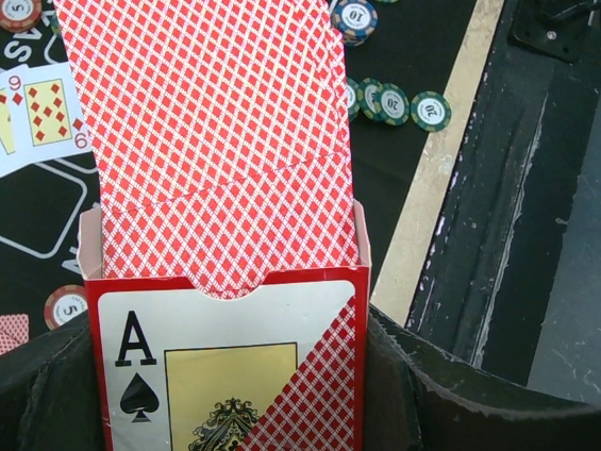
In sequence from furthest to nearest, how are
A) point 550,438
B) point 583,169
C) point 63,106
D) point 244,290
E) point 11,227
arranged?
point 583,169
point 63,106
point 11,227
point 244,290
point 550,438

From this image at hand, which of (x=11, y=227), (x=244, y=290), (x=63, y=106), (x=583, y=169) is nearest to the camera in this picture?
(x=244, y=290)

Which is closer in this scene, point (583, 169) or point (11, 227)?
point (11, 227)

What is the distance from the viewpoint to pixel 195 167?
110mm

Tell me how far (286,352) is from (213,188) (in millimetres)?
43

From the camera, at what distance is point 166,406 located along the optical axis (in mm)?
104

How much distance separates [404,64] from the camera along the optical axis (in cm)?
44.5

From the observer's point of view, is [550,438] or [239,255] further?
[239,255]

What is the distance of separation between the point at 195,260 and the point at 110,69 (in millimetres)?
53

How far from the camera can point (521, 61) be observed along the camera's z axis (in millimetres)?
463

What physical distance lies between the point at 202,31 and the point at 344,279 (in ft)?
0.24

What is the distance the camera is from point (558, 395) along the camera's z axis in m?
0.40

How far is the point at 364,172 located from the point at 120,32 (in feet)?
1.05

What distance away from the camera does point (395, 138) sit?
16.84 inches

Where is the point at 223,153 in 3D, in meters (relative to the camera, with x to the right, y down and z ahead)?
(-0.019, -0.018, 0.112)

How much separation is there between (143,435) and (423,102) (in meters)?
0.40

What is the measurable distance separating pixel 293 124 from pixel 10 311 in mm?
331

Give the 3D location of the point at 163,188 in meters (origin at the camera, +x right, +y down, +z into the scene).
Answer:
(-0.033, -0.009, 0.107)

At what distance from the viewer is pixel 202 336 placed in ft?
0.34

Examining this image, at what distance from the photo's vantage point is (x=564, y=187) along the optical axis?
1.439 ft

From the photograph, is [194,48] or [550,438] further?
[194,48]

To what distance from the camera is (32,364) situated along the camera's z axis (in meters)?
0.08

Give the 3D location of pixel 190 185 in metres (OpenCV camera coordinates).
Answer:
(-0.027, -0.010, 0.109)
